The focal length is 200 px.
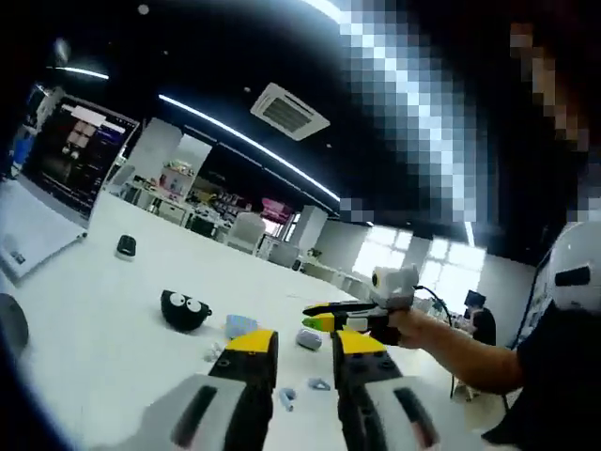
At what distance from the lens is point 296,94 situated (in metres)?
2.00

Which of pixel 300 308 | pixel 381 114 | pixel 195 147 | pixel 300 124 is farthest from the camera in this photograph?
pixel 195 147

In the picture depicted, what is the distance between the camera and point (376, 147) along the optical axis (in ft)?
8.29

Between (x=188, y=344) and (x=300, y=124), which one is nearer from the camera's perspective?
(x=188, y=344)

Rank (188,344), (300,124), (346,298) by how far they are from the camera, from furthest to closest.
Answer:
(300,124), (346,298), (188,344)

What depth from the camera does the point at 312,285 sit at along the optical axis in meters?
1.07

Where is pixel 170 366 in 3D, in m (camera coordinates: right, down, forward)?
(-0.135, 0.129, 0.133)

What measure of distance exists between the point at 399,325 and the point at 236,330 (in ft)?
0.82

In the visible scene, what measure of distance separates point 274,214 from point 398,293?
3318mm

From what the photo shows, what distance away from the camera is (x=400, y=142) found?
2167 mm

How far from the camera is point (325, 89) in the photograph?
1788mm

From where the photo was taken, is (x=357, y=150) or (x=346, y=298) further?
(x=357, y=150)

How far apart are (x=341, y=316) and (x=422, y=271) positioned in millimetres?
5073

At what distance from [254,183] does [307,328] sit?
6009 millimetres

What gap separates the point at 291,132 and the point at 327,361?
3022 mm

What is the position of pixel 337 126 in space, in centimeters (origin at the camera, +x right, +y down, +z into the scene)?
(46.2, -155.3, 239.8)

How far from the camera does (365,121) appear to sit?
2.09 metres

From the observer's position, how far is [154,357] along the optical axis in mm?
129

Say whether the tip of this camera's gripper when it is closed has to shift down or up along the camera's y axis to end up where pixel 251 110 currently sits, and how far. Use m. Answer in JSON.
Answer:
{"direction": "up", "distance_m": 1.939}

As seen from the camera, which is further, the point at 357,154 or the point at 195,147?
the point at 195,147

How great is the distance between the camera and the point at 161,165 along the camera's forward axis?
12.181 feet

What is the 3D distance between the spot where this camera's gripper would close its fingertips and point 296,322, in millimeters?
344

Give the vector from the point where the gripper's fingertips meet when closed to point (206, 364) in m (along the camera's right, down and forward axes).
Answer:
(-0.108, 0.091, 0.045)

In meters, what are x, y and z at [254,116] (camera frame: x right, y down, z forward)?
(-0.816, -2.026, 2.747)

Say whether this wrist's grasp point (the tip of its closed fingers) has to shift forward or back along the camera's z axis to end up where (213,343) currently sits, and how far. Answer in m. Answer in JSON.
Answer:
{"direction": "forward", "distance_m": 0.092}

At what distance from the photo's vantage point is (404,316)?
265mm

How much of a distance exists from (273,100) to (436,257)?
4864 millimetres
